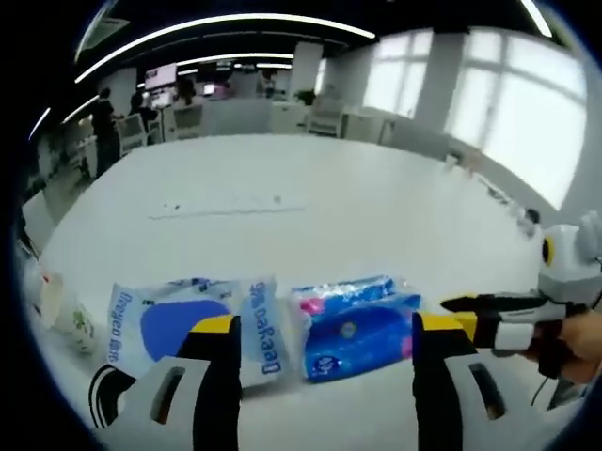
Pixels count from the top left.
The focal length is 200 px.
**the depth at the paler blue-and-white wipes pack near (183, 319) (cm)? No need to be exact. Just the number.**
15

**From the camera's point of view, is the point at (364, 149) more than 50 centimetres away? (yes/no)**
Yes.

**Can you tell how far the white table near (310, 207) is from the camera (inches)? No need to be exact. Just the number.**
15

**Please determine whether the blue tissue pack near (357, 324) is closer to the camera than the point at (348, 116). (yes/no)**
Yes.

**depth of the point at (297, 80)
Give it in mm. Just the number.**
4106

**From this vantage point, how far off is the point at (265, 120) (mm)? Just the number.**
1011

